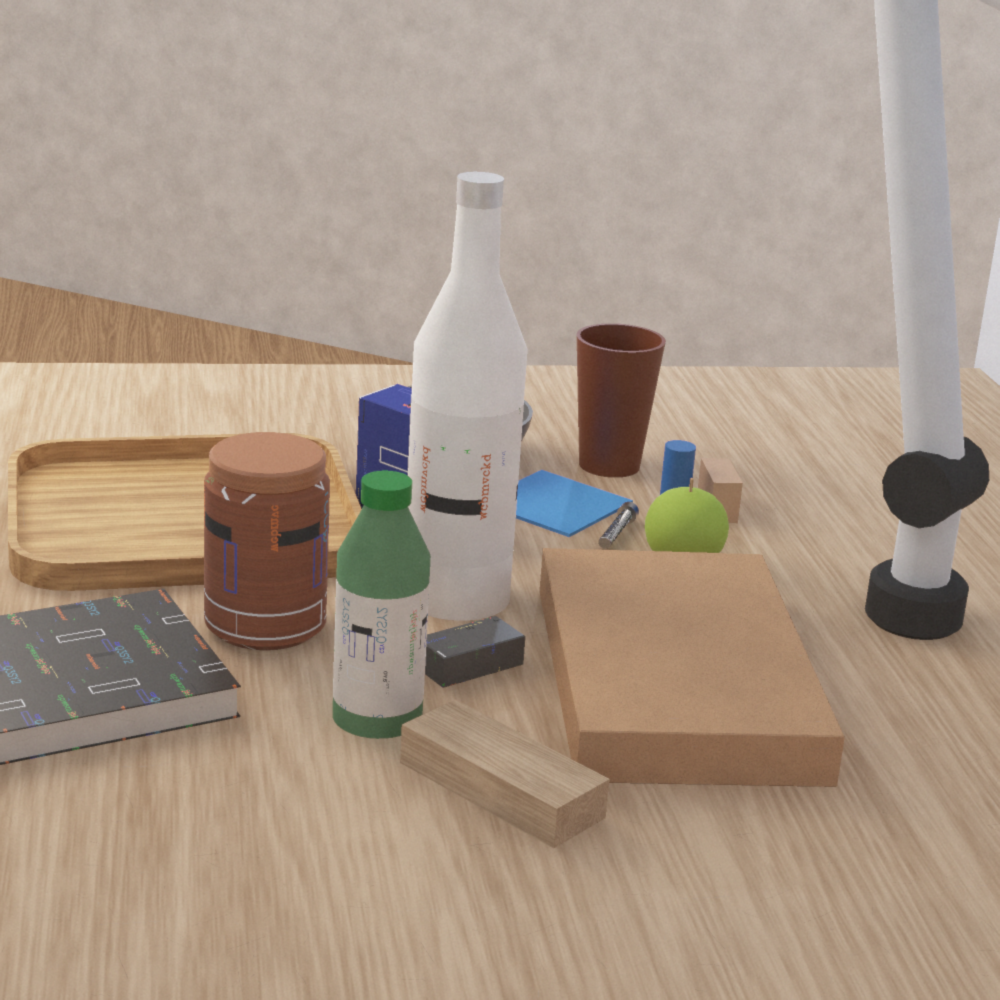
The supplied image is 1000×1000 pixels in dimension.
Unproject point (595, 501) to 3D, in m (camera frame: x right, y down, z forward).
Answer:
(0.076, 0.001, 1.496)

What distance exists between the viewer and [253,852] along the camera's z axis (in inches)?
40.50

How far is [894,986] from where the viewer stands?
95.5 cm

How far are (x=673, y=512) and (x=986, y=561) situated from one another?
0.260 metres

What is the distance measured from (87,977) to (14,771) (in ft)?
0.653

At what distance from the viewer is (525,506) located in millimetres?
1478

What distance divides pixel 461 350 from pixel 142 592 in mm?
269

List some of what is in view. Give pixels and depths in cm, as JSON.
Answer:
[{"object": "box", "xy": [684, 670], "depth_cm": 117.7}, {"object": "bolt", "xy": [619, 523], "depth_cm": 143.8}]

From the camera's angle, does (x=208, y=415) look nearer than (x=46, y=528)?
No

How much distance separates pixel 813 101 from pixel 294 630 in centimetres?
290.7

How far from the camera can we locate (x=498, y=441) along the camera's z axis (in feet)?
4.110

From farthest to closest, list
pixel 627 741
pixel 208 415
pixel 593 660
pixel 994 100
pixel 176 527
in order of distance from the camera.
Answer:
pixel 994 100 > pixel 208 415 > pixel 176 527 > pixel 593 660 > pixel 627 741

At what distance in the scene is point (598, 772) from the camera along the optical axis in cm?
111.3

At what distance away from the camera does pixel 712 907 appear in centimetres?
100.8

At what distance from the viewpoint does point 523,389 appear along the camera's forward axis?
1.262 meters

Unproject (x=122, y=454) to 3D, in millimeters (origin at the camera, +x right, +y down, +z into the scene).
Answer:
(-303, -36, 1511)

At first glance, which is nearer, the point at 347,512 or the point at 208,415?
the point at 347,512

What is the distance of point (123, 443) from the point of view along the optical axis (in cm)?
150.7
